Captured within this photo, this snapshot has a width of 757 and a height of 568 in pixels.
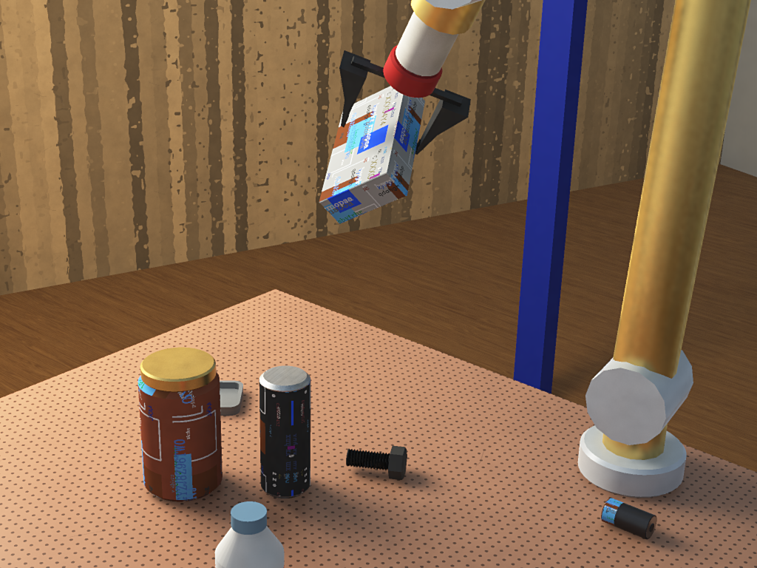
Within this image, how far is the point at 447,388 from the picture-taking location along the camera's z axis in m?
1.49

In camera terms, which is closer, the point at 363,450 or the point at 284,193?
the point at 363,450

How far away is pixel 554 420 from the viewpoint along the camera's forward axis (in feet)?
4.67

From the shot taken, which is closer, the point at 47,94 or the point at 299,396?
the point at 299,396

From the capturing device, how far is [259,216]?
162.01 inches

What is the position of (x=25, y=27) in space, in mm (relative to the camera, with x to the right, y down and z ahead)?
(-1037, -752, 3478)

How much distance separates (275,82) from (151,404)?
2888 millimetres

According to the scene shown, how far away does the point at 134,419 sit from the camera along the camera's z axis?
139.7 cm

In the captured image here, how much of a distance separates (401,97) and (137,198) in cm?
262.1

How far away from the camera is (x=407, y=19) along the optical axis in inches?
163.62

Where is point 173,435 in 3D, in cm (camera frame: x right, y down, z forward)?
(-20.8, 15.4, 120.3)

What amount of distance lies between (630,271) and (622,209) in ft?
11.53

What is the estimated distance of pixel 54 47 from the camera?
139.46 inches

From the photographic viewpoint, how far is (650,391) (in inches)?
48.05

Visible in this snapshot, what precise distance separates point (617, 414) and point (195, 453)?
0.44 meters

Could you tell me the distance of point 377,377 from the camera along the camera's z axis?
151.4 cm
